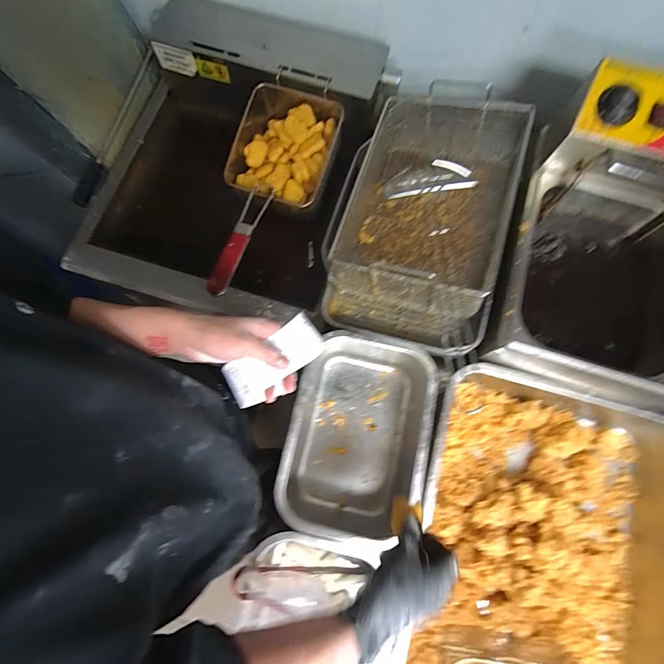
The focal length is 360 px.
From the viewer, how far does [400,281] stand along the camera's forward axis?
570mm

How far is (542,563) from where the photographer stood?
1.835 ft

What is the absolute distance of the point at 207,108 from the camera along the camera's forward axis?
0.86 meters

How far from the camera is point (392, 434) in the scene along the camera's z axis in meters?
0.67

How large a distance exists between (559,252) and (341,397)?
476 mm

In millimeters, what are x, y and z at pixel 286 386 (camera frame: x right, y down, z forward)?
(-57, 69, 450)

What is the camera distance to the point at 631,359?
641 millimetres

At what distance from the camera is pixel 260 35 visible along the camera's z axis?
740mm

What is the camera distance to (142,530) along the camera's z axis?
263mm

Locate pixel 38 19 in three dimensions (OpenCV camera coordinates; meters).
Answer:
(-0.497, -0.527, 0.605)

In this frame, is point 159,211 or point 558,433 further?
point 159,211

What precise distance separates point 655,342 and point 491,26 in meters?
0.62

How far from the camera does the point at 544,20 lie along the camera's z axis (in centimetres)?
64.8

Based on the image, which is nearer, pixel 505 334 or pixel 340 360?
pixel 505 334

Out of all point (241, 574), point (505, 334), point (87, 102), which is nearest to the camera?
point (241, 574)

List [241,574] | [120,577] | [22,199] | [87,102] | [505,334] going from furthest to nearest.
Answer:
[22,199] → [87,102] → [505,334] → [241,574] → [120,577]

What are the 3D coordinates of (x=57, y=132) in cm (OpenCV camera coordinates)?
(-55.5, -40.0, 72.0)

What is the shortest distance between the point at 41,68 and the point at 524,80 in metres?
0.93

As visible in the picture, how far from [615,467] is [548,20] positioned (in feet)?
2.59

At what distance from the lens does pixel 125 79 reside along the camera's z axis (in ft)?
2.58

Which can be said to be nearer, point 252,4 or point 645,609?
point 645,609

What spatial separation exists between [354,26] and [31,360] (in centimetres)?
81.8

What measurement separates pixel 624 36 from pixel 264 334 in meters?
0.83
